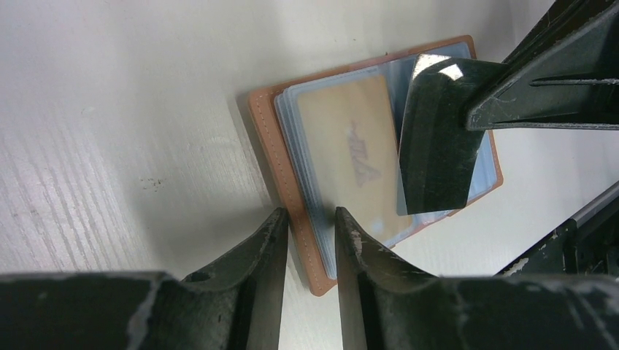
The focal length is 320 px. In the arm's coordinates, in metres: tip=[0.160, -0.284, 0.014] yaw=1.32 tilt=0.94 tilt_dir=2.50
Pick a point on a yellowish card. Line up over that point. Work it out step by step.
Yellowish card: pixel (344, 138)
Spot straight below the gripper: (310, 215)
Gap right in the image ≈ 0.016 m
Gap up in the image ≈ 0.036 m
Image right, in the arm's axes = (cos(yaw), sin(yaw)) = (cos(1.32), sin(1.32)) = (0.248, 0.969)
Image up, in the arm's axes = (-sin(yaw), cos(yaw)) = (-0.969, 0.248)
Move = gap right × image right + gap up × image up = 0.016 × (0.248, 0.969) + 0.036 × (-0.969, 0.248) = (-0.031, 0.024) m
Goal = tip + move = (0.160, -0.284) + (-0.031, 0.024) = (0.129, -0.260) m
Length of the move = √((-0.031)² + 0.024²) = 0.039 m
Lined up before moving (within 0.02 m)? 0.039 ≥ 0.02, so no
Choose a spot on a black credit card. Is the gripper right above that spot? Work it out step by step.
Black credit card: pixel (434, 138)
Spot straight below the gripper: (310, 215)
Gap right in the image ≈ 0.070 m
Gap up in the image ≈ 0.038 m
Image right, in the arm's axes = (cos(yaw), sin(yaw)) = (cos(1.32), sin(1.32)) = (0.248, 0.969)
Image up, in the arm's axes = (-sin(yaw), cos(yaw)) = (-0.969, 0.248)
Move = gap right × image right + gap up × image up = 0.070 × (0.248, 0.969) + 0.038 × (-0.969, 0.248) = (-0.019, 0.077) m
Goal = tip + move = (0.160, -0.284) + (-0.019, 0.077) = (0.141, -0.207) m
Length of the move = √((-0.019)² + 0.077²) = 0.079 m
Lined up (within 0.02 m)? 0.079 ≥ 0.02, so no
